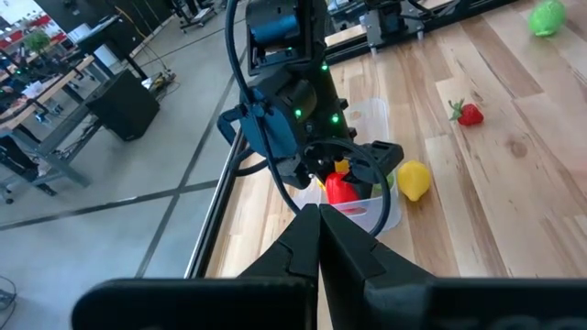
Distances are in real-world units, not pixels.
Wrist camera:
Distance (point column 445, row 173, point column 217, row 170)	2046mm
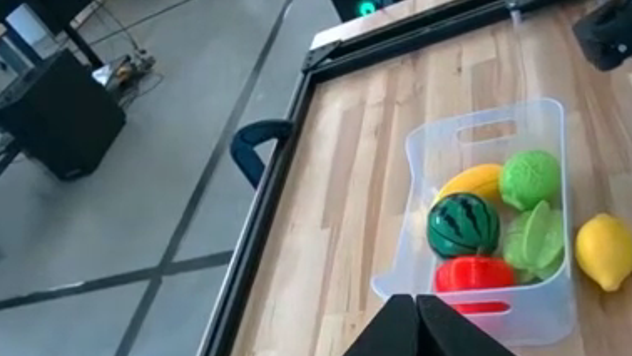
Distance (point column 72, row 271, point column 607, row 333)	2391mm
